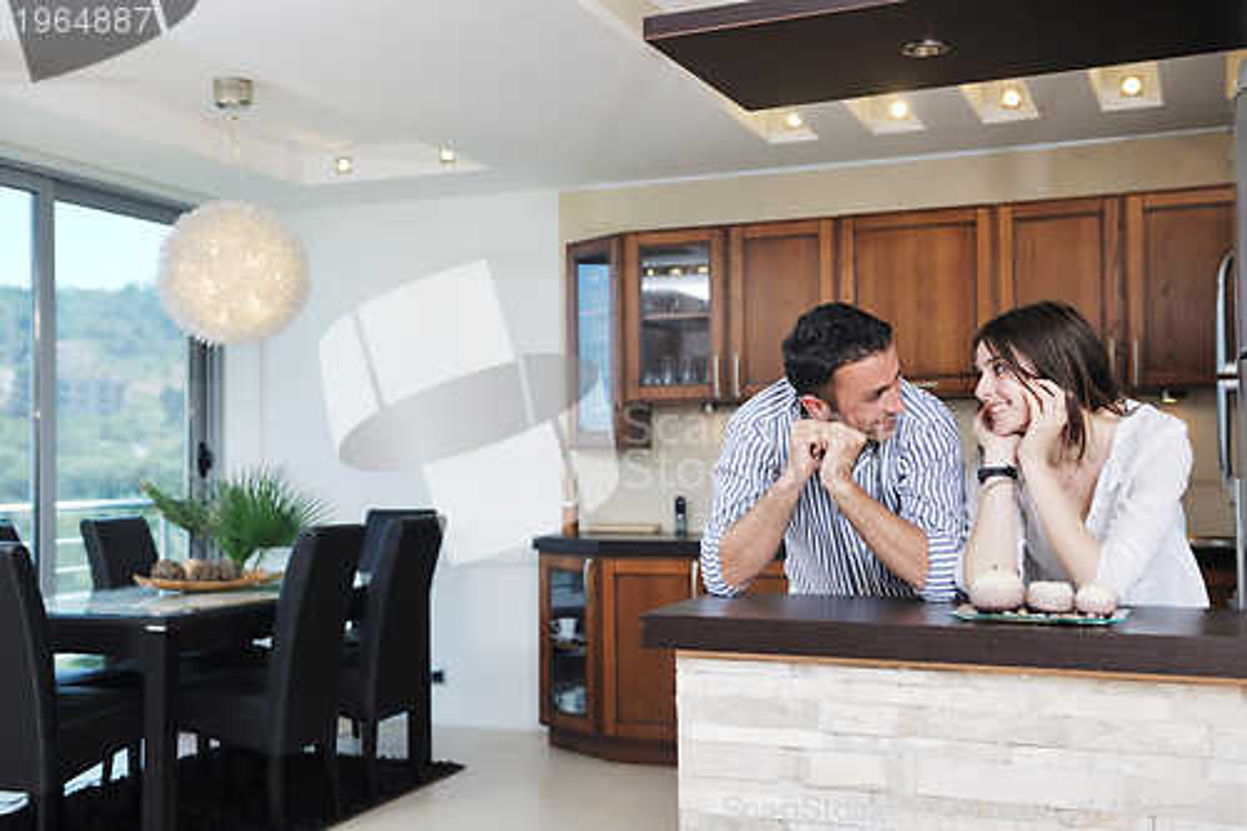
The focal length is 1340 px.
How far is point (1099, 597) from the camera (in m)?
2.158
